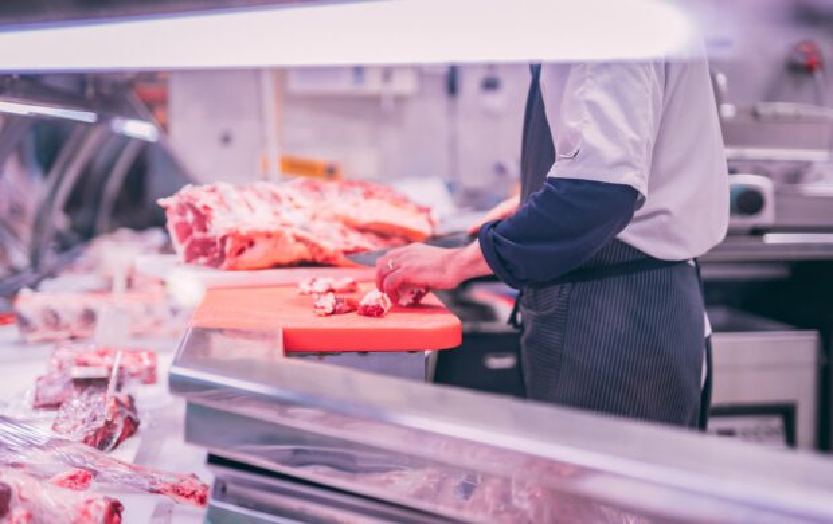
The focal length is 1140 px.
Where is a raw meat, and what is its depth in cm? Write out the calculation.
Location: (289, 223)
Edge pixels: (168, 226), (431, 218)
Size in the image = sqrt((431 - 168)**2 + (226 - 218)**2) = 263 px
Actual size ~ 54.4 cm
Distance from the camera = focal length * actual size / size in the image = 1140 * 54.4 / 263 = 235.8 cm
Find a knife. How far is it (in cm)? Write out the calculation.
Location: (430, 241)
Edge pixels: (348, 259), (474, 235)
Size in the image = sqrt((474 - 348)**2 + (259 - 235)**2) = 128 px
Actual size ~ 26.0 cm
Distance from the camera = focal length * actual size / size in the image = 1140 * 26.0 / 128 = 231.6 cm
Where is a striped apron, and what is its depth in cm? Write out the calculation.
Location: (611, 321)
Edge pixels: (534, 69), (671, 423)
Size in the image = sqrt((671 - 534)**2 + (423 - 69)**2) = 380 px
Actual size ~ 67.8 cm
Distance from the camera = focal length * actual size / size in the image = 1140 * 67.8 / 380 = 203.4 cm
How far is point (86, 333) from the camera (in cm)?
229.3
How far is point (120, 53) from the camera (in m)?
1.662
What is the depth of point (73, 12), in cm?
158.3
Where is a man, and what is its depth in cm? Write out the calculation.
Location: (605, 239)
Edge pixels: (586, 409), (626, 65)
Size in the image = sqrt((626 - 586)**2 + (409 - 65)**2) = 346 px
Actual size ~ 60.9 cm
Distance from the camera = focal length * actual size / size in the image = 1140 * 60.9 / 346 = 200.7 cm
